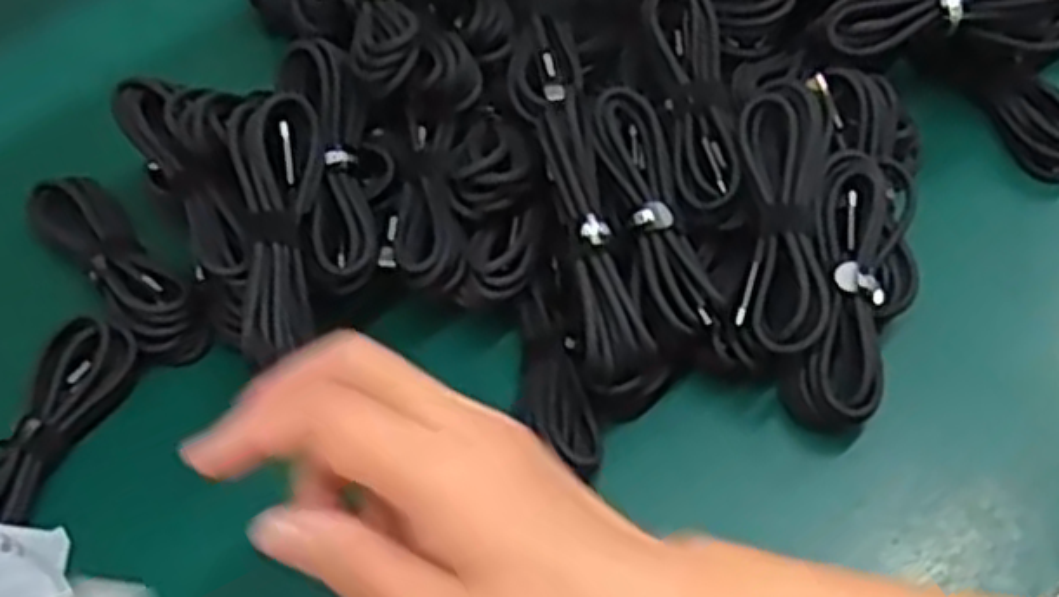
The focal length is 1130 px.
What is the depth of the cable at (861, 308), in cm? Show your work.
Edges: (888, 159), (824, 431)
True size ≈ 10.9 cm
Apparent size = √((888 - 824)² + (431 - 159)²) = 279 px
Depth = focal length × true size / apparent size = 1130 × 10.9 / 279 = 44.1 cm
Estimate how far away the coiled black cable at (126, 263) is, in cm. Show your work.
Edges: (43, 181), (200, 357)
True size ≈ 10.0 cm
Apparent size = √((200 - 43)² + (357 - 181)²) = 236 px
Depth = focal length × true size / apparent size = 1130 × 10.0 / 236 = 47.9 cm
